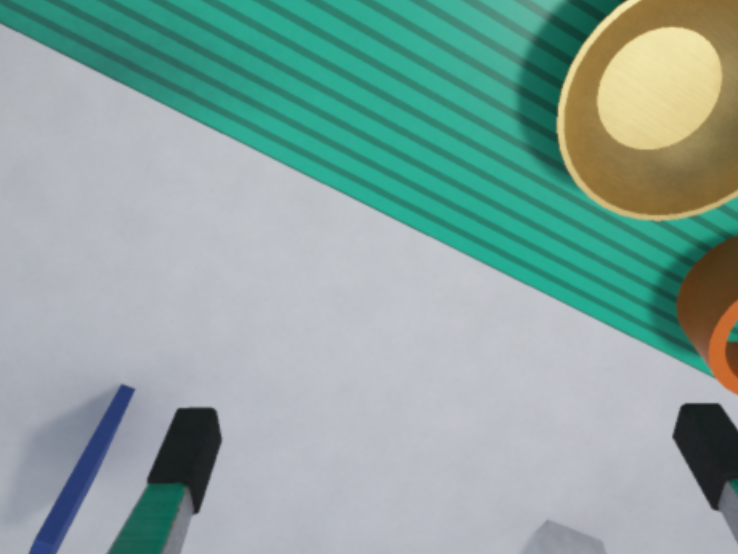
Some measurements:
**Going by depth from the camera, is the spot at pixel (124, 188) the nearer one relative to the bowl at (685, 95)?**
No.

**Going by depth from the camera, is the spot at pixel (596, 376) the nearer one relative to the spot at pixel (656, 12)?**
No.

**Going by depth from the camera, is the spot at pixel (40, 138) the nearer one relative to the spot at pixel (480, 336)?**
Yes.

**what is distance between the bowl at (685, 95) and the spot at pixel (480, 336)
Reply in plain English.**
~1.25 meters

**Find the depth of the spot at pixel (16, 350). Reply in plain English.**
1.62 meters or so.

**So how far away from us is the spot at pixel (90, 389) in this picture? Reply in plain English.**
1.68 meters from the camera.

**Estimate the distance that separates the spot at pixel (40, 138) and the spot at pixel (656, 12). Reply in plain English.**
The distance is about 1.32 meters.

